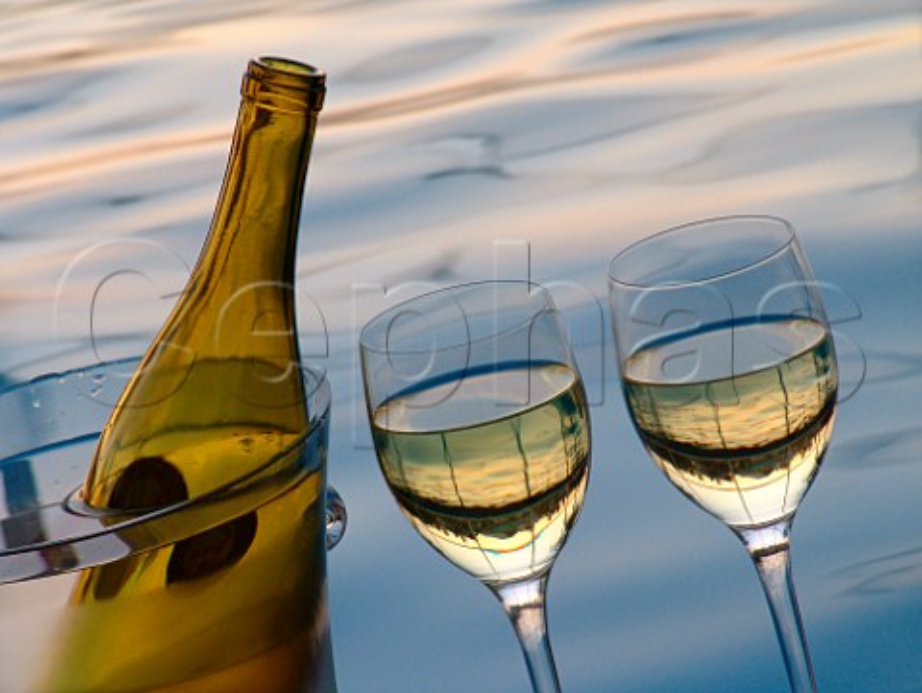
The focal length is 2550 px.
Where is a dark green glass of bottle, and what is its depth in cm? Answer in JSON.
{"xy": [218, 450], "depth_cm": 94.2}
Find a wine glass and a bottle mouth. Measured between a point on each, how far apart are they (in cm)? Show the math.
Wine glass: at (483, 436), depth ≈ 85.8 cm
Bottle mouth: at (285, 83), depth ≈ 89.0 cm
Gap in the image plane ≈ 14.0 cm
Depth gap = 89.0 - 85.8 = 3.2 cm
Total distance = √(gap in the image plane² + depth gap²) = √(14.0² + 3.2²) = 14.4 cm
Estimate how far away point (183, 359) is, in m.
0.958
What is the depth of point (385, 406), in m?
0.876
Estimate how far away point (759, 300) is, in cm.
87.3
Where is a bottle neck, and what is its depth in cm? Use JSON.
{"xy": [264, 181], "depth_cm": 92.2}
